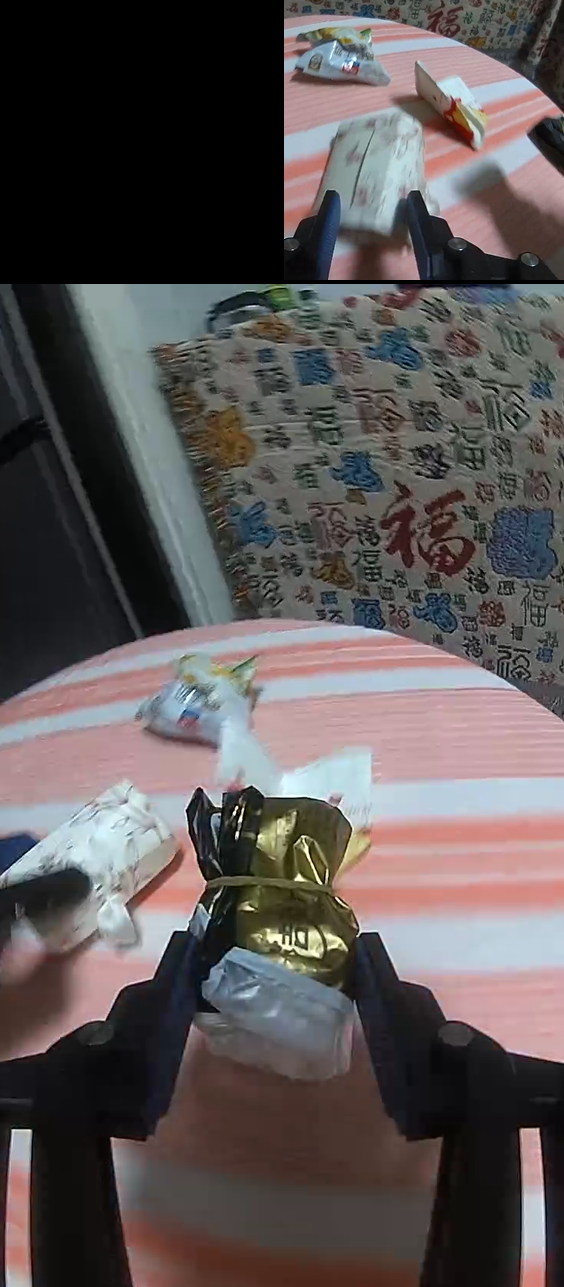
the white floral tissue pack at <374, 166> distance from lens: 13.4 centimetres
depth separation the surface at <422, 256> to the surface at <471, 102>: 17.3 centimetres
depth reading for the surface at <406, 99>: 23.9 centimetres
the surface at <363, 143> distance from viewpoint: 14.6 centimetres
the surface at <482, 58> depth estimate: 34.2 centimetres
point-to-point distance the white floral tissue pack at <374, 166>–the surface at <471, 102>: 15.4 centimetres
